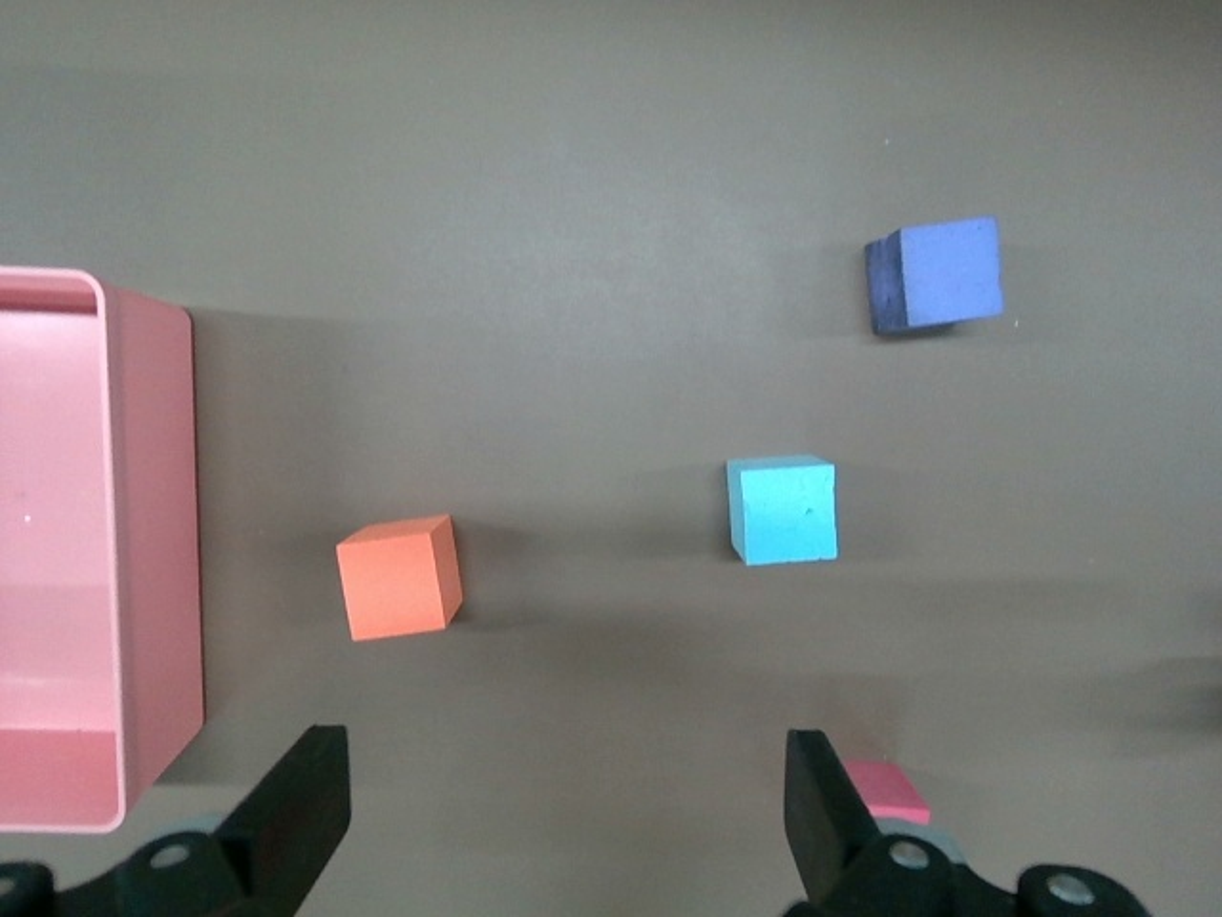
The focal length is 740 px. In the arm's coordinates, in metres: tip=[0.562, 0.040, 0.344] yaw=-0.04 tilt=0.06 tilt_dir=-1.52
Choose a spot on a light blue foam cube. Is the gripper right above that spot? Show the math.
Light blue foam cube: at (783, 497)
Spot straight below the gripper: (600, 483)
Gap right in the picture ≈ 0.114 m
Gap up in the picture ≈ -0.001 m
Picture right, in the arm's axes = (cos(yaw), sin(yaw)) = (cos(-0.04), sin(-0.04)) = (0.999, -0.040)
Picture up, in the arm's axes = (-sin(yaw), cos(yaw)) = (0.040, 0.999)
Move = gap right × picture right + gap up × picture up = 0.114 × (0.999, -0.040) + (-0.001) × (0.040, 0.999) = (0.114, -0.006) m
Goal = tip + move = (0.562, 0.040) + (0.114, -0.006) = (0.676, 0.034) m
Length of the move = √(0.114² + (-0.006)²) = 0.114 m
Lined up (within 0.02 m)? 0.114 ≥ 0.02, so no
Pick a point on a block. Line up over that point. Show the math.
Block: at (396, 564)
Spot straight below the gripper: (600, 483)
Gap right in the picture ≈ -0.126 m
Gap up in the picture ≈ -0.038 m
Picture right, in the arm's axes = (cos(yaw), sin(yaw)) = (cos(-0.04), sin(-0.04)) = (0.999, -0.040)
Picture up, in the arm's axes = (-sin(yaw), cos(yaw)) = (0.040, 0.999)
Move = gap right × picture right + gap up × picture up = -0.126 × (0.999, -0.040) + (-0.038) × (0.040, 0.999) = (-0.127, -0.033) m
Goal = tip + move = (0.562, 0.040) + (-0.127, -0.033) = (0.435, 0.007) m
Length of the move = √((-0.127)² + (-0.033)²) = 0.131 m
Lined up before moving (within 0.02 m)? 0.131 ≥ 0.02, so no
